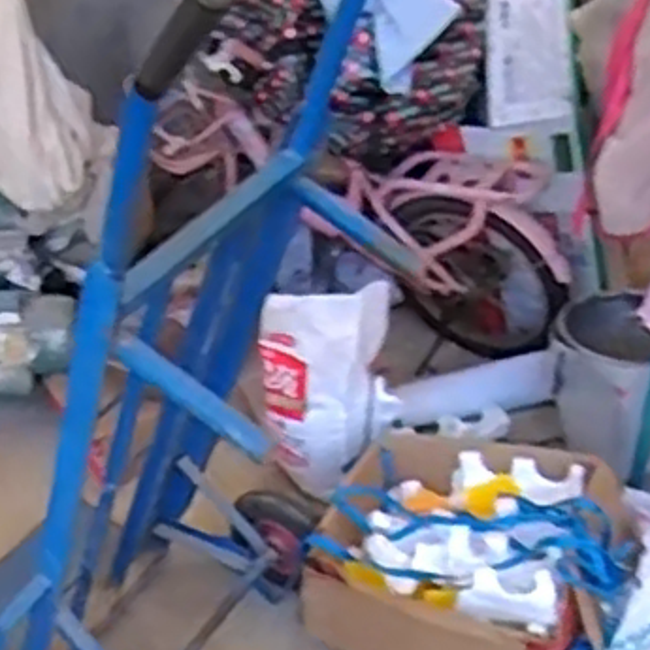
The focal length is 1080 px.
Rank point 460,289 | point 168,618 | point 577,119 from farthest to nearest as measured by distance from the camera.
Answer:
point 460,289, point 577,119, point 168,618

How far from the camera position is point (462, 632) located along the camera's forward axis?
1636mm

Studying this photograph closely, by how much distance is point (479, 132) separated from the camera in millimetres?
2115

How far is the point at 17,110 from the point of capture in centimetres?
200.1

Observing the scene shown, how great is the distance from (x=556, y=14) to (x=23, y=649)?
1.427m

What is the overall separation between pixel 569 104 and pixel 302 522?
2.975 ft

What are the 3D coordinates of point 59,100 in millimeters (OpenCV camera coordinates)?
(-526, -444, 2119)

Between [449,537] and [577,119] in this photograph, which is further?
[577,119]

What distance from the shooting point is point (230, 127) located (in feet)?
7.794

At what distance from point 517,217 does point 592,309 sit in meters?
0.232

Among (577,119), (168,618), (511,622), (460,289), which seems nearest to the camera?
(511,622)

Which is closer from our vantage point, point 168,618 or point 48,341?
point 168,618

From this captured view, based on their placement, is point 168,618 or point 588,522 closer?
point 588,522

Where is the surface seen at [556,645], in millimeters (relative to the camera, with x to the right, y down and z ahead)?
(339, 470, 1594)

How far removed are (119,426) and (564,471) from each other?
763 millimetres

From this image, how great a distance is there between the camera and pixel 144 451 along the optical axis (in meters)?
1.574

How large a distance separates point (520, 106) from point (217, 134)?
0.673m

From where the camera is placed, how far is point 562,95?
204.0 centimetres

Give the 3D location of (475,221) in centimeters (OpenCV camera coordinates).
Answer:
(29.2, -20.1, 216.3)

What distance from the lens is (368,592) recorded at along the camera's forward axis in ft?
5.620

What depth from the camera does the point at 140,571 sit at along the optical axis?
189.5 centimetres

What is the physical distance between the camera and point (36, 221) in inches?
89.53

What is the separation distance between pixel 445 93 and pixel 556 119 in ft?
0.701
